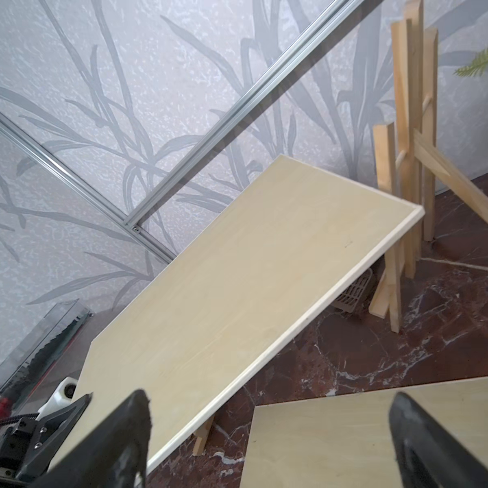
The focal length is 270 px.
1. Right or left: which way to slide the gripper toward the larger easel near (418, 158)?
right
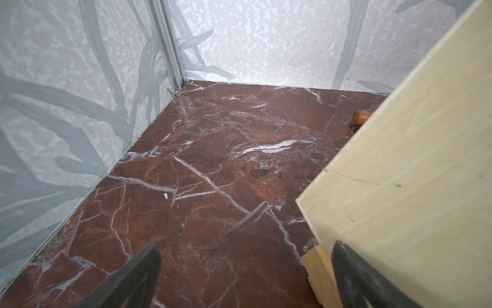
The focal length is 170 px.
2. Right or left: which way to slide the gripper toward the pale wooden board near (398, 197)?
right
